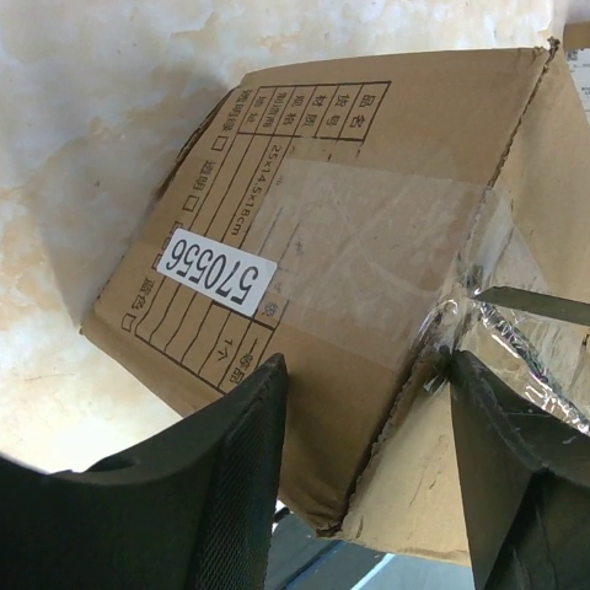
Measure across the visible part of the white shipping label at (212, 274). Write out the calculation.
True span ≈ 1.9 cm
Opposite edges: (203, 293), (227, 246)
Span in the image = √((227 − 203)² + (293 − 246)²) = 53 px
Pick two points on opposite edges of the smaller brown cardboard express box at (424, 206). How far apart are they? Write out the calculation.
True span ≈ 12.0 cm
Opposite edges: (288, 408), (532, 48)
Span in the image = √((532 − 288)² + (408 − 48)²) = 435 px
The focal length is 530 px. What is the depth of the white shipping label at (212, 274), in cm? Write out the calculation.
Depth = focal length × true span / span in the image = 530 × 1.9 / 53 = 19.0 cm
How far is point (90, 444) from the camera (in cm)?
26.6
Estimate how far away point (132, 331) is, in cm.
20.7
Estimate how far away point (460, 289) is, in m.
0.14
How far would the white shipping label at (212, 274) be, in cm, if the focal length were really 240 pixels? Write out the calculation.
Depth = focal length × true span / span in the image = 240 × 1.9 / 53 = 8.6 cm
